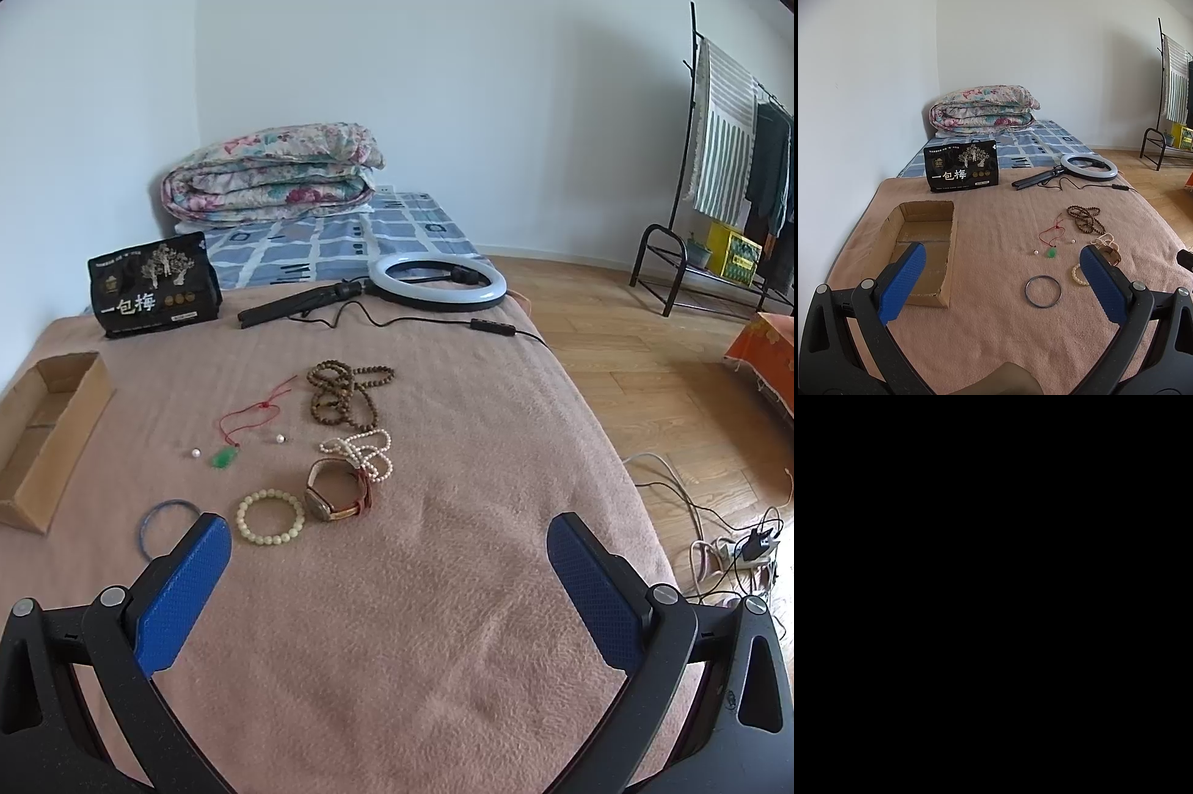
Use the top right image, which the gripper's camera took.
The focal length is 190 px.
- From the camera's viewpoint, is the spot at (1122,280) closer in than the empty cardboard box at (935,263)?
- yes
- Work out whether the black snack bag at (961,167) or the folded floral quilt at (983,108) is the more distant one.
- The folded floral quilt is the more distant one.
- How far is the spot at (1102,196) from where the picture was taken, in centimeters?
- Somewhere near 54.4 centimeters.
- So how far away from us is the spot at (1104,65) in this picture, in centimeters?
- Depth: 127.3 centimeters.
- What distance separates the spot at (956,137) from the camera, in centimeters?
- Its depth is about 119.2 centimeters.
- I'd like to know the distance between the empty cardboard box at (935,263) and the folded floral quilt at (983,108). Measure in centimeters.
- Approximately 105.2 centimeters.
